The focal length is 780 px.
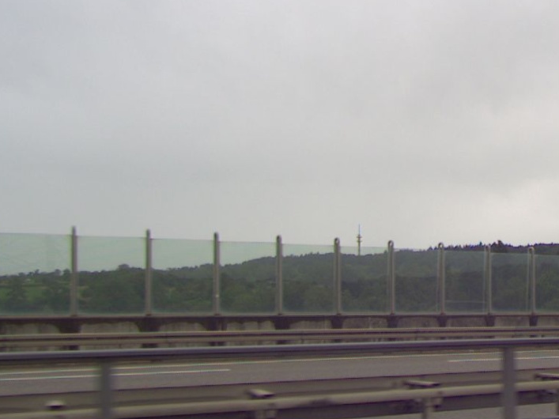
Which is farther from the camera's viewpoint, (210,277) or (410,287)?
(410,287)

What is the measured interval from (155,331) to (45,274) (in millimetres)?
3386

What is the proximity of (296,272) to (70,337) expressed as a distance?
7.08 meters

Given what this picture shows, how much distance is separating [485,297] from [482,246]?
1844mm

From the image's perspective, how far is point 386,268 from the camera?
27.0 meters

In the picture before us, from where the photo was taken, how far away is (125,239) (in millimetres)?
24776

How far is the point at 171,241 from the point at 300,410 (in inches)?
770

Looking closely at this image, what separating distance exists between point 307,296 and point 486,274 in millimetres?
6968

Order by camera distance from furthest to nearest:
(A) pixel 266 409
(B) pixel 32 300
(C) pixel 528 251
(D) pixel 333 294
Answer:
1. (C) pixel 528 251
2. (D) pixel 333 294
3. (B) pixel 32 300
4. (A) pixel 266 409

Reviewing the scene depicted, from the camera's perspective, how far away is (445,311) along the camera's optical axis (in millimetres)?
27467

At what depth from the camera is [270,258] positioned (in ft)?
85.3

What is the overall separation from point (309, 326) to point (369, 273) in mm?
3379

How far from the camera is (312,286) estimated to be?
2623 cm

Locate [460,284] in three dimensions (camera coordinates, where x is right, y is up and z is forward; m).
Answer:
(6.55, -2.58, 27.85)

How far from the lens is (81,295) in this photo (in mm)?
24204

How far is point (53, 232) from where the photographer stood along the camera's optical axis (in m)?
24.1

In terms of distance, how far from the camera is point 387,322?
2676cm

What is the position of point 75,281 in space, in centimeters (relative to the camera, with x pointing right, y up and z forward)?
(-565, -204, 2427)

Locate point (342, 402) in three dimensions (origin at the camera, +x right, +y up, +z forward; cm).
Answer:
(46, -136, 568)

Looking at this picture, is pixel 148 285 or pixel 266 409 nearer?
pixel 266 409

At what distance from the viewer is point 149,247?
24.9 meters

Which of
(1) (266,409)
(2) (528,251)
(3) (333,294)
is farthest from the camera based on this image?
(2) (528,251)
